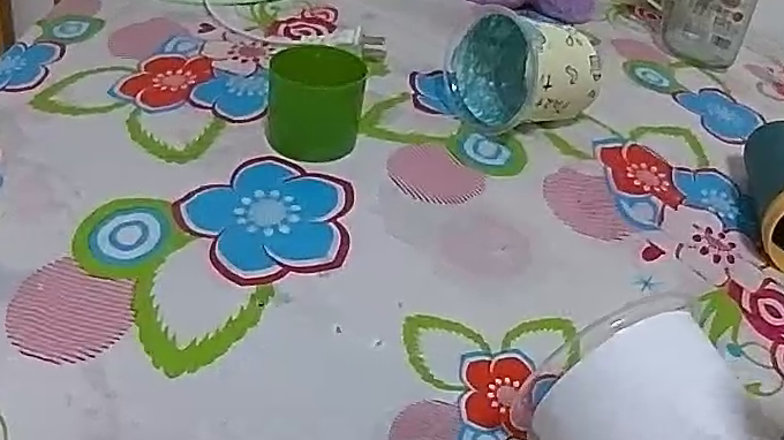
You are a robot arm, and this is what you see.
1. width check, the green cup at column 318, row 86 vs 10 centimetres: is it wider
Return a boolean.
false
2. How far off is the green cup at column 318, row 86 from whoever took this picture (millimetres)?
380
